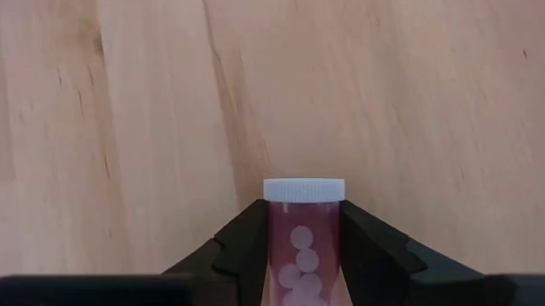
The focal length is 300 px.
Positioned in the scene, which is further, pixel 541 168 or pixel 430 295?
pixel 541 168

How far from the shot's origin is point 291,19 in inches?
4.74

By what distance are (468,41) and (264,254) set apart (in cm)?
10.6

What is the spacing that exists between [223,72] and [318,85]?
38 mm

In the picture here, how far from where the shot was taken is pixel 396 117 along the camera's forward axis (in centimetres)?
11.1

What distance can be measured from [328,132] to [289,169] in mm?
20

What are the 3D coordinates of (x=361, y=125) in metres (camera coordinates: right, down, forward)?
(0.033, -0.010, 0.113)

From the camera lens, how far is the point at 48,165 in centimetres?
12.6

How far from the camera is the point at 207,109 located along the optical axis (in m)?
0.12

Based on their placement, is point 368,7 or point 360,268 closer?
point 360,268

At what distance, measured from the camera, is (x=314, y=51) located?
0.12 meters

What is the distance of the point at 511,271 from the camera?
0.10m

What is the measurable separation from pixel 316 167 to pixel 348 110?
2.5 centimetres

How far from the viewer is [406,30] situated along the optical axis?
0.375 feet

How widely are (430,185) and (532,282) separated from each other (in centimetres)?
7.8

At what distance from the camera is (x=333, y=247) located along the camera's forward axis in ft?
0.32

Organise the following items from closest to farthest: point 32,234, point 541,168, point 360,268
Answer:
1. point 360,268
2. point 541,168
3. point 32,234

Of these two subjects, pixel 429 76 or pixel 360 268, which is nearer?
pixel 360 268

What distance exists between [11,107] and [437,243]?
7.09 inches

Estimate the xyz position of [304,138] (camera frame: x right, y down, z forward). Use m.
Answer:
(0.012, -0.005, 0.115)

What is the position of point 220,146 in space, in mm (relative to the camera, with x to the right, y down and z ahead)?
(-20, -3, 118)

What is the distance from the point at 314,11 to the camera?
0.12 meters

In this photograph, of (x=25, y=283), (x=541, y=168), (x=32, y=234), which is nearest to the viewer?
(x=25, y=283)
